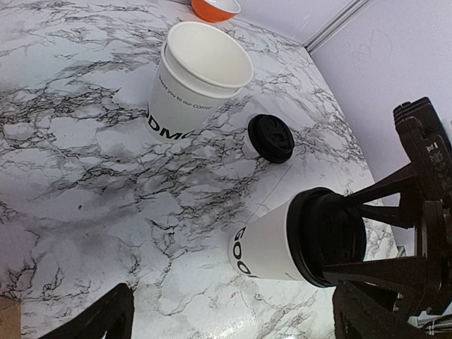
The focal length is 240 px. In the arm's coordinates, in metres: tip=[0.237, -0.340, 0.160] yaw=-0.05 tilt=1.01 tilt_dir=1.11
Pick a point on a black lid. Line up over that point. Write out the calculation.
Black lid: at (270, 135)
Going straight down, the gripper lands at: (150, 287)
Offset right in the image ≈ 0.155 m
Offset up in the image ≈ 0.220 m
Image right, in the arm's axes = (cos(yaw), sin(yaw)) = (cos(-0.05), sin(-0.05)) = (0.999, -0.050)
Image up, in the arm's axes = (-sin(yaw), cos(yaw)) = (0.050, 0.999)
Move = offset right × image right + offset up × image up = 0.155 × (0.999, -0.050) + 0.220 × (0.050, 0.999) = (0.166, 0.212) m
New position = tip + move = (0.237, -0.340) + (0.166, 0.212) = (0.403, -0.128) m
Distance to move = √(0.166² + 0.212²) = 0.269 m
Lined up already (within 0.02 m)? 0.269 ≥ 0.02, so no
